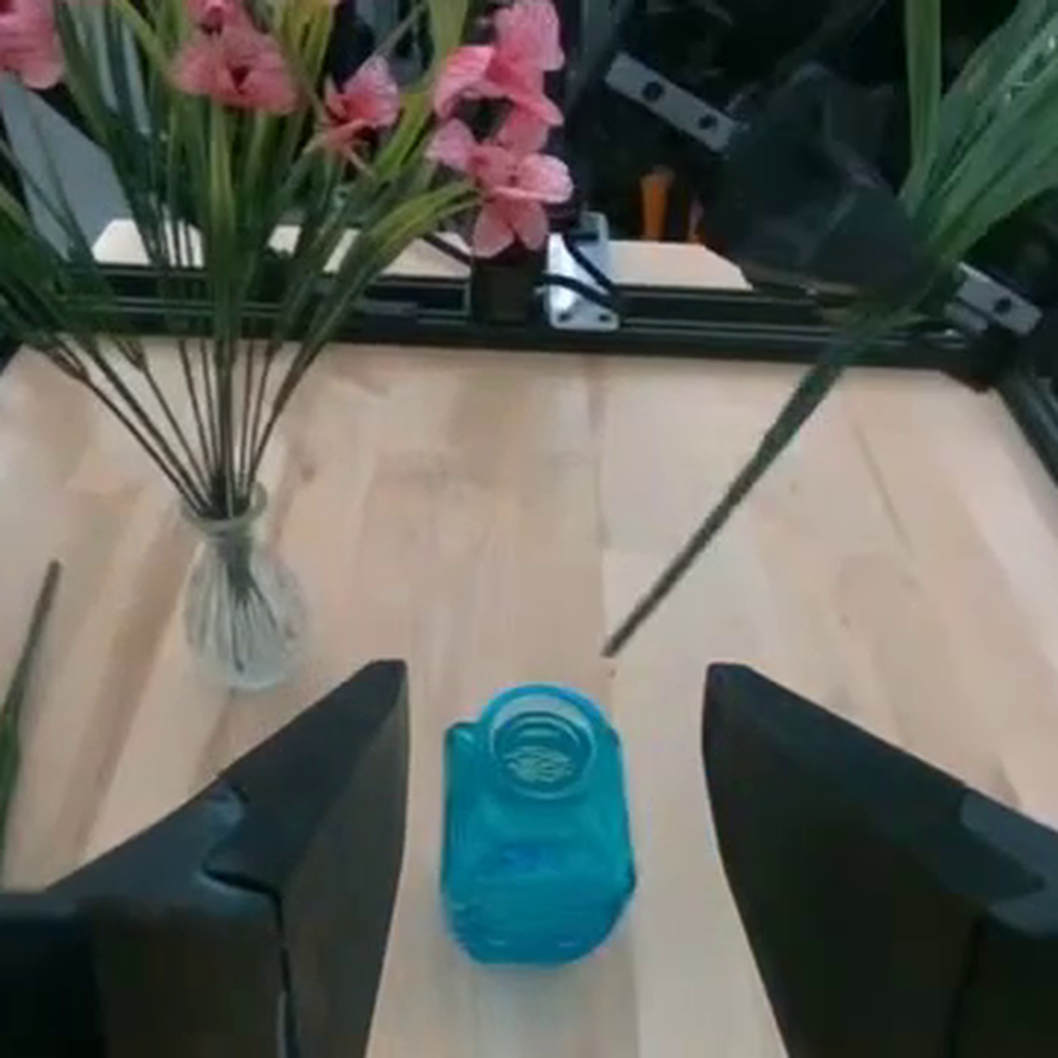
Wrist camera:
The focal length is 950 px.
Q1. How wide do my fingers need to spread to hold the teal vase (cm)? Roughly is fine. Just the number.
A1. 6

